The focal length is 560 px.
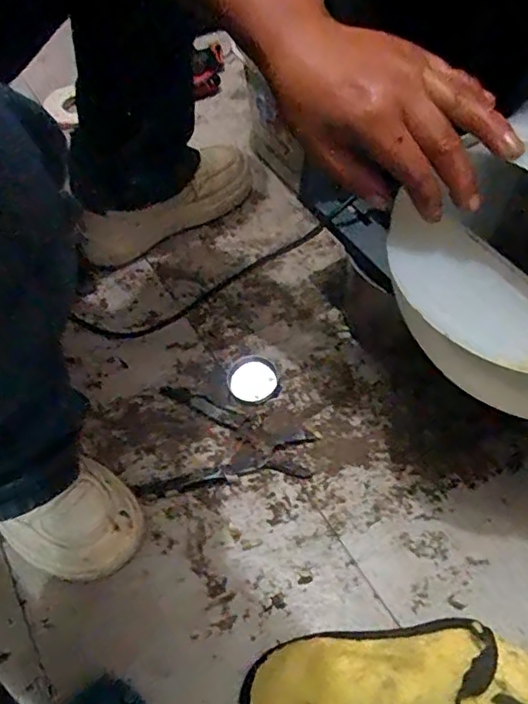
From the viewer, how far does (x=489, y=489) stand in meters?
0.53

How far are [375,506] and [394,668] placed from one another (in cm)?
13.4

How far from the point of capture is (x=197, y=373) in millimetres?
621

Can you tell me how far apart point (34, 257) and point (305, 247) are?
0.33m

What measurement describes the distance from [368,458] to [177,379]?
0.23 metres

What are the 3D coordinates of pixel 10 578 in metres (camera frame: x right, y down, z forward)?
(-0.238, 0.213, 0.523)

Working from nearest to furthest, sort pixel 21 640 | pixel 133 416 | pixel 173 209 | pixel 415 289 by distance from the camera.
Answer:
pixel 415 289 → pixel 21 640 → pixel 133 416 → pixel 173 209

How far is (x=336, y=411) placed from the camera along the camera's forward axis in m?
0.58

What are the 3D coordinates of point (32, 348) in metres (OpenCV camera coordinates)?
(-0.215, -0.003, 0.514)

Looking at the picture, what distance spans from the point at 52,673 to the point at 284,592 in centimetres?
20.5

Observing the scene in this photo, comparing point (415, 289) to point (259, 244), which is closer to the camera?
point (415, 289)

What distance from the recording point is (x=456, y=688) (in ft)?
1.44

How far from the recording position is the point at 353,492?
534 millimetres

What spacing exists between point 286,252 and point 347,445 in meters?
0.27

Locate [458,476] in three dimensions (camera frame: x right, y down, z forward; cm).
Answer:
(18.8, 12.1, 53.8)

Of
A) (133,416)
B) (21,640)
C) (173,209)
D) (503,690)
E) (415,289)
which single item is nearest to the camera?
(415,289)

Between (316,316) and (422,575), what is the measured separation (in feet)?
0.97

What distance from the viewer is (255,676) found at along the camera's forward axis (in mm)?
451

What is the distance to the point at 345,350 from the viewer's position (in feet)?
2.05

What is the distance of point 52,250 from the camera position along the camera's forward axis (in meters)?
0.53

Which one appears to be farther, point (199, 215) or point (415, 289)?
point (199, 215)

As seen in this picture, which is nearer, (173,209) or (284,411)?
(284,411)

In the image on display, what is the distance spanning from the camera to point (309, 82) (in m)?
0.32
